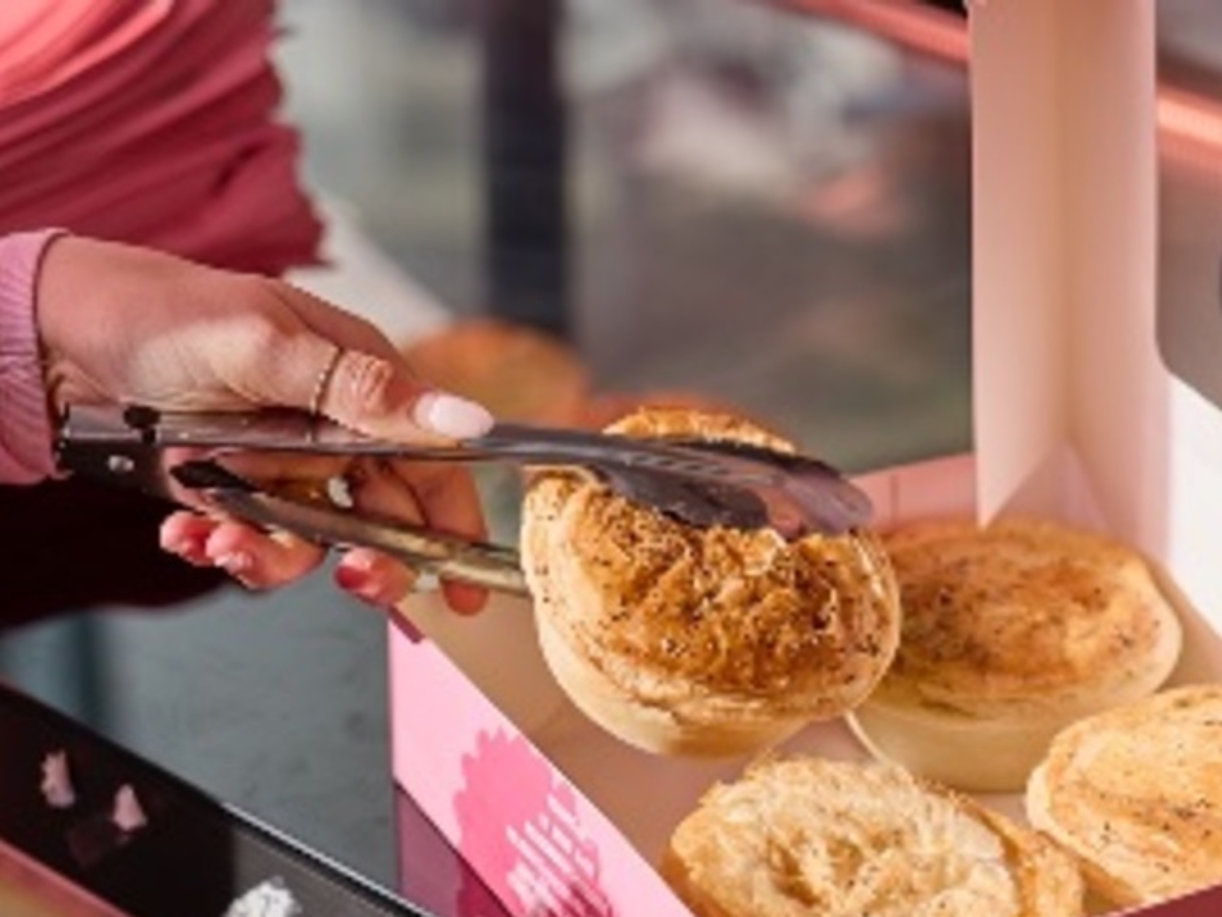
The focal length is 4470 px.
<question>Estimate the actual length of the metal tongs at (x=430, y=551). (Unit: feet) Format: JSON</question>
<answer>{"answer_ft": 0.7}</answer>
<question>Does the metal tongs at (x=430, y=551) stretch wider than 0.056 feet? Format: JSON</question>
<answer>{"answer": true}</answer>
